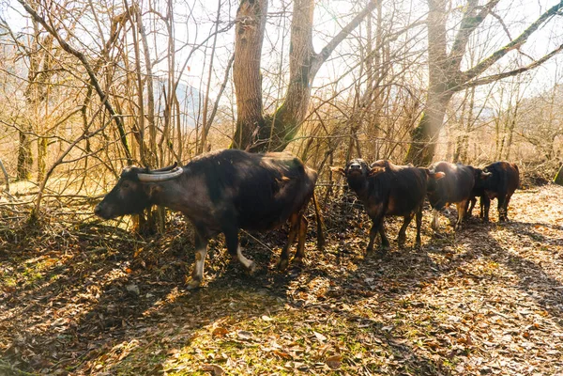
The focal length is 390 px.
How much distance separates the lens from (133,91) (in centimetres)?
651

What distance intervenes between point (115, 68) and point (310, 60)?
3.91 meters

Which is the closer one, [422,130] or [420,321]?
[420,321]

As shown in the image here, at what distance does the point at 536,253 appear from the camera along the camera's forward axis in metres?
7.43

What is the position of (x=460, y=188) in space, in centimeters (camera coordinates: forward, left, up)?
(950, -432, -1)

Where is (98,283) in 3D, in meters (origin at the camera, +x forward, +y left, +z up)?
(5.30, 2.46, -1.29)

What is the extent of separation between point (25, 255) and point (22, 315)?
161cm

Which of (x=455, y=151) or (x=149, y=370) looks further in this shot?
(x=455, y=151)

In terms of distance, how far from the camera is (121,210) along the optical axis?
5012 millimetres

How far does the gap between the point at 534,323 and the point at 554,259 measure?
300 cm

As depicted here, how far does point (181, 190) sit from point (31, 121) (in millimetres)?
5089

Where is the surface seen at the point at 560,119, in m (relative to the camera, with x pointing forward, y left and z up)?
(22.06, -15.67, 3.82)

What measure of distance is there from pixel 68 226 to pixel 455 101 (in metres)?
13.2

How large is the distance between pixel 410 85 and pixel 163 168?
6481 mm

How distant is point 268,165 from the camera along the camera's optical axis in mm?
5910

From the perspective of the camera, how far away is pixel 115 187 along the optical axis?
4.97 metres

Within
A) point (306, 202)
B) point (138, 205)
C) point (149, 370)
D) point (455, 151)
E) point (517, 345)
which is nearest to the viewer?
point (149, 370)

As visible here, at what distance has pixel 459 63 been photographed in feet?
38.2

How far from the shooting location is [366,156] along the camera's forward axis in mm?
10031

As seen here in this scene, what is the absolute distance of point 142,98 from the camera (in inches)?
235

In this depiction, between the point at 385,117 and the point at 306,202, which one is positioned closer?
the point at 306,202

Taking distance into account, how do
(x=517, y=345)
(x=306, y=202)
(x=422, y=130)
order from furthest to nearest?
1. (x=422, y=130)
2. (x=306, y=202)
3. (x=517, y=345)

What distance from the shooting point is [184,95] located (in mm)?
6684
